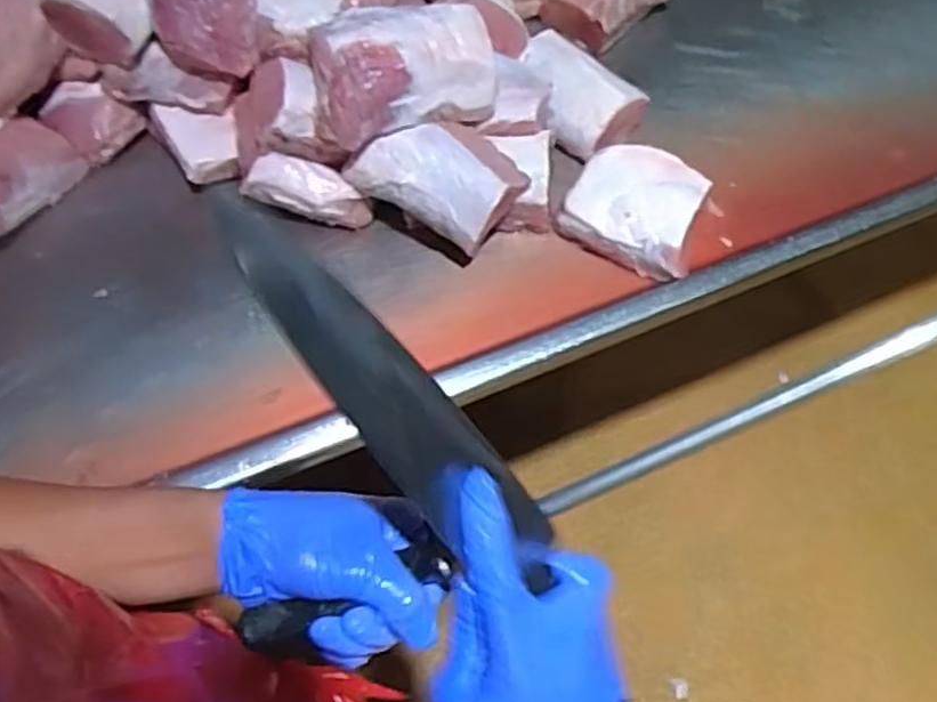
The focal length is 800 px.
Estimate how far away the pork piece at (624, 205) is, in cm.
90.1
